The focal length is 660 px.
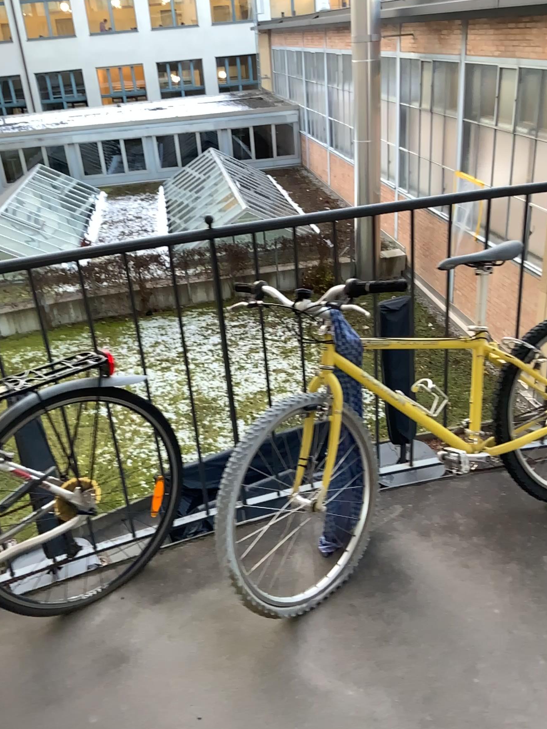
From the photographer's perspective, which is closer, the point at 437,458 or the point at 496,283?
the point at 496,283

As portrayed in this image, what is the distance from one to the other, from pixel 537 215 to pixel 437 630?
1.30m

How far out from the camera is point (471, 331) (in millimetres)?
2180

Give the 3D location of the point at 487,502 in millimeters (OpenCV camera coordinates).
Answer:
(727, 470, 2274)

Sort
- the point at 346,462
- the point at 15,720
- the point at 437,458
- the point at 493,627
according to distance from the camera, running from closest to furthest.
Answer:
1. the point at 15,720
2. the point at 493,627
3. the point at 346,462
4. the point at 437,458

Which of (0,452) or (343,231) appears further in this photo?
(343,231)

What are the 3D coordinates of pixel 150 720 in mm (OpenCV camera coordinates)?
(-304, 876, 1645)

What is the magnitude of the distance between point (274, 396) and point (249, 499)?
1.36 ft

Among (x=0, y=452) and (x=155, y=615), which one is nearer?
(x=0, y=452)

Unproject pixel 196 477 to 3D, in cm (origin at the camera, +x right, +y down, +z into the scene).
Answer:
(-25, 37, 221)

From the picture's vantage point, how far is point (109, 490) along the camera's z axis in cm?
202

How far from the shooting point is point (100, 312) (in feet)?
6.23

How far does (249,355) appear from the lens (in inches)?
81.8

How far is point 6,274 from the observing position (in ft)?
5.79

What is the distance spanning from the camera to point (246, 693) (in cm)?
169

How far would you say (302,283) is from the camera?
6.18ft

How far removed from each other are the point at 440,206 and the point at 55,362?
1.26m

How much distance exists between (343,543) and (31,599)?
3.19 feet

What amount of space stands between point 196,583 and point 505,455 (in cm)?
106

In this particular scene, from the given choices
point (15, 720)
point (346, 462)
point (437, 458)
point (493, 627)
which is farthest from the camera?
point (437, 458)

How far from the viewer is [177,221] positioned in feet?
6.37

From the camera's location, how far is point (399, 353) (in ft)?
7.24

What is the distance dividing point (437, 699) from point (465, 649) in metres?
0.18
